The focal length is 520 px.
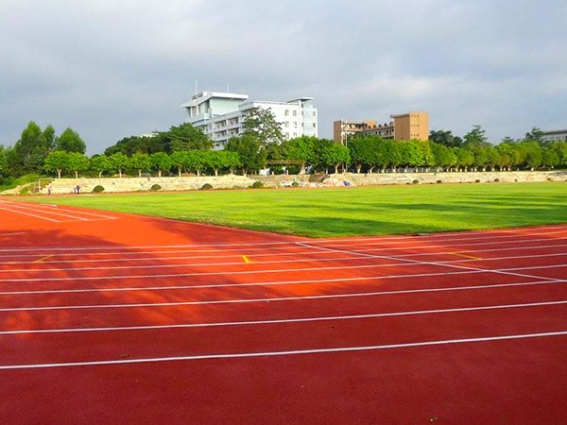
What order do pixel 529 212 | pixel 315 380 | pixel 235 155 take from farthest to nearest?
pixel 235 155 → pixel 529 212 → pixel 315 380

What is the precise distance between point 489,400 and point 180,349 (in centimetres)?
300

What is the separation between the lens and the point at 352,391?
4332 mm

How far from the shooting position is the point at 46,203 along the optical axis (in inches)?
1366

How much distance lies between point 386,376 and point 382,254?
22.1ft

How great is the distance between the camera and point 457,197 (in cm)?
3347

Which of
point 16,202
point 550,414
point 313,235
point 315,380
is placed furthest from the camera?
point 16,202

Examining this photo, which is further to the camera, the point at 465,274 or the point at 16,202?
the point at 16,202

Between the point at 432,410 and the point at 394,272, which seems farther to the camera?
the point at 394,272

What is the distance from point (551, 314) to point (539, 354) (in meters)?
1.55

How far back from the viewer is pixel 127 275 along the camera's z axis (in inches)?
371

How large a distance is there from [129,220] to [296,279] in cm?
1312

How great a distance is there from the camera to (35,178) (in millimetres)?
58656

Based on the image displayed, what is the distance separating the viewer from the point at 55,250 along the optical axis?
1285cm

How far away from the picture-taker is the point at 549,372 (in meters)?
4.66

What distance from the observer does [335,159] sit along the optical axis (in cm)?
7612

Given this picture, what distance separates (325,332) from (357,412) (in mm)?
1919

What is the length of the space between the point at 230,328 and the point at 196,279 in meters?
2.99

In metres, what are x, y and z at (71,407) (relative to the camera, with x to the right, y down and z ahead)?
(-1.69, 1.55, 4.13)

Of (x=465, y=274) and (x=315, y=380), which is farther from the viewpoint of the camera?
(x=465, y=274)

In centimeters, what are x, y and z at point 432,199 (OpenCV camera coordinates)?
(900, -77, 3142)

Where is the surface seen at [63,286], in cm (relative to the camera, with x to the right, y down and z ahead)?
(-359, 121, 848)

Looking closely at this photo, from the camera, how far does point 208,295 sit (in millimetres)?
7793
